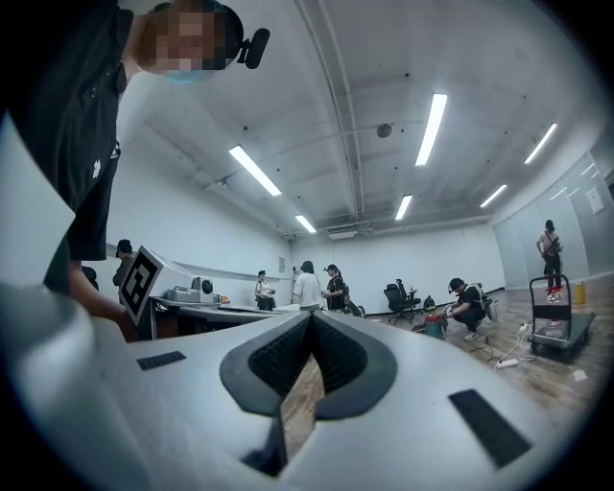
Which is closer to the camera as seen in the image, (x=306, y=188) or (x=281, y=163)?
(x=281, y=163)

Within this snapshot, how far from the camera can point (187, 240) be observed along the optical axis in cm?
221.0

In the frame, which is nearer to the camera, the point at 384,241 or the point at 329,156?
the point at 329,156

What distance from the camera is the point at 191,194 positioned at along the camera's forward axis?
7.598 feet

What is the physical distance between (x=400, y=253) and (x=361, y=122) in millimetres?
4262

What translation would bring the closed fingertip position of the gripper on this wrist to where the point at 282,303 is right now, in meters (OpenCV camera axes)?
(-1.028, 2.249, 4.793)

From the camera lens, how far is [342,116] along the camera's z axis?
1868mm

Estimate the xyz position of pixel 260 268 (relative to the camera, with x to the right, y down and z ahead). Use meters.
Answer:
(-1.509, 0.869, 4.109)

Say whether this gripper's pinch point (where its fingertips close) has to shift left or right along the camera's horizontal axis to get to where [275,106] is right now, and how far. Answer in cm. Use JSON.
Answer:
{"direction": "left", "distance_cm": 50.7}

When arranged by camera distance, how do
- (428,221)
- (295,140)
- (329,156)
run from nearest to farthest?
1. (295,140)
2. (329,156)
3. (428,221)

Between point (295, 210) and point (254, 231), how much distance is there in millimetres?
1363

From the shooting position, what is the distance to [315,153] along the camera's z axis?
2.546 m

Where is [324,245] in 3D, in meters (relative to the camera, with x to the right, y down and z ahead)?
(0.530, 0.204, 5.617)

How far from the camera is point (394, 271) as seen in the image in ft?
14.775

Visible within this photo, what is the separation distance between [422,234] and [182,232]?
682.6 centimetres

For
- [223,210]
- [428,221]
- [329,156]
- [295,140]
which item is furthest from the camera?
[428,221]

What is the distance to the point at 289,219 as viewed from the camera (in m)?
4.807

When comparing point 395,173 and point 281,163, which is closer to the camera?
point 281,163

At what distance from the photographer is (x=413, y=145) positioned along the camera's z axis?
2.351 m

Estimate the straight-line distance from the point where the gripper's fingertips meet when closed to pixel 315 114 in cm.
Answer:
258.5

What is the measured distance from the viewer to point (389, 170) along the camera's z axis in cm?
309.7

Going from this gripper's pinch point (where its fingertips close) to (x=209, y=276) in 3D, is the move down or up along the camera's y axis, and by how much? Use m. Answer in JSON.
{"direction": "down", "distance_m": 0.717}

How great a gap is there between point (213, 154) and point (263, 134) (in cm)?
107.6

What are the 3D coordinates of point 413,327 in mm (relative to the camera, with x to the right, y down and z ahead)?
(2366, 2045, 2641)

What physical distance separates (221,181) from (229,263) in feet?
5.999

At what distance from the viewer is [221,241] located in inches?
116.49

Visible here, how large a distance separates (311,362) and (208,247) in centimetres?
284.5
